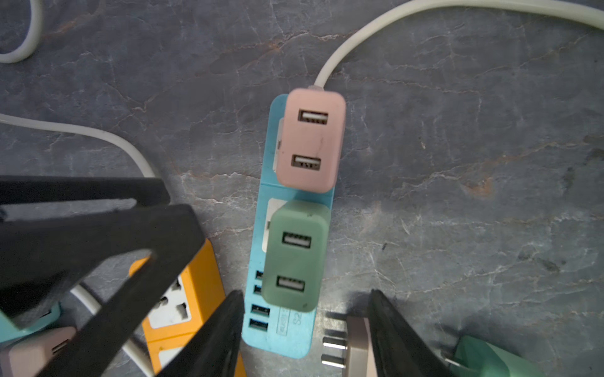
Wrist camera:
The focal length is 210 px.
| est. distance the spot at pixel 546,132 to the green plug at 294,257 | 0.185 meters |
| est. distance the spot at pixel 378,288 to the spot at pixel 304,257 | 0.100 meters |
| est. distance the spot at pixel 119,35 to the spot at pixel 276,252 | 0.233 meters |
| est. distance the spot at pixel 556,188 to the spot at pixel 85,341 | 0.245 meters |
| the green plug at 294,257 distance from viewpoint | 0.091 meters |
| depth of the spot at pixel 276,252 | 0.092 meters |
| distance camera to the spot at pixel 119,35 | 0.187 meters |
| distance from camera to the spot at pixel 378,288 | 0.160 meters |
